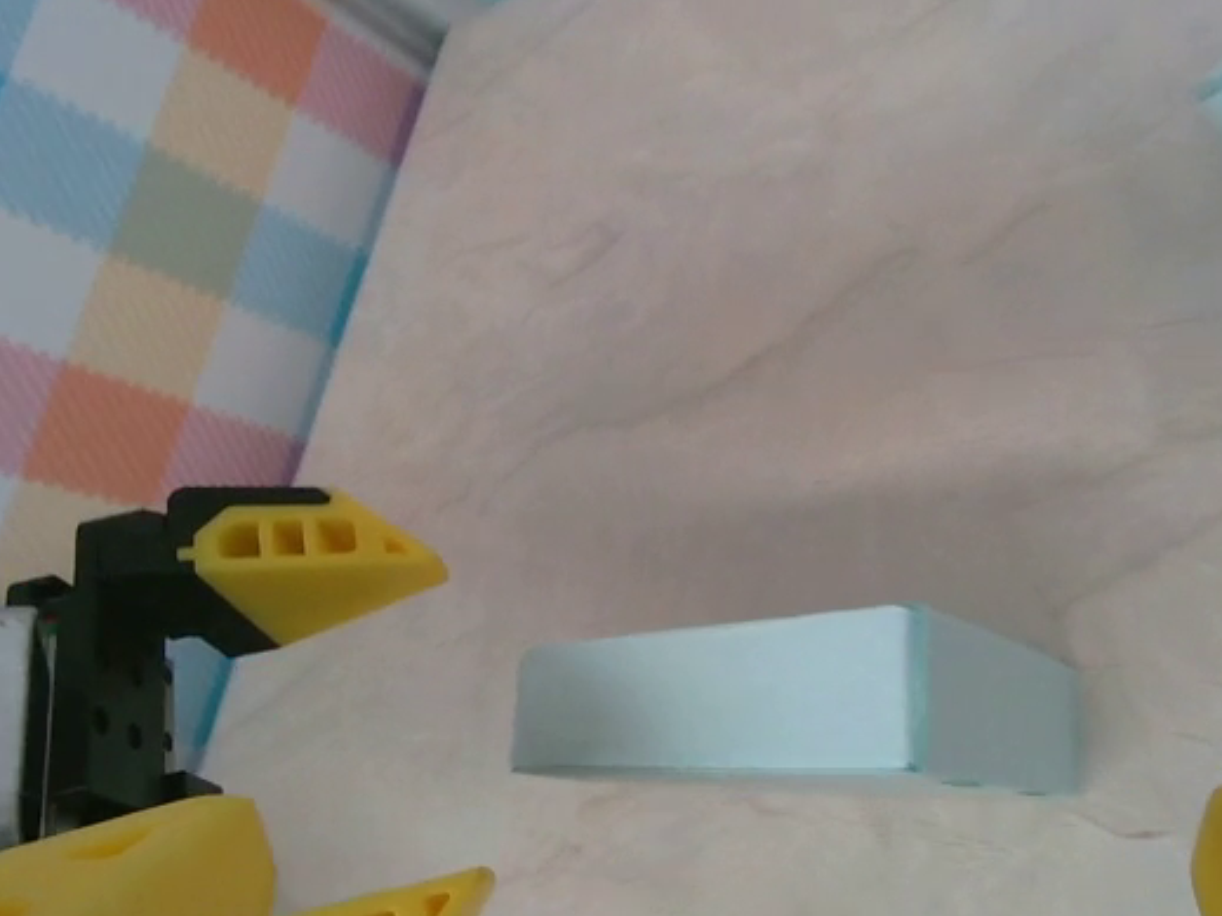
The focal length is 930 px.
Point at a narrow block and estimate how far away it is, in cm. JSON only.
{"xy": [895, 693], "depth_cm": 22.1}
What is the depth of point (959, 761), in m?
0.23
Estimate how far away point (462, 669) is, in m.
0.51
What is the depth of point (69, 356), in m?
0.66
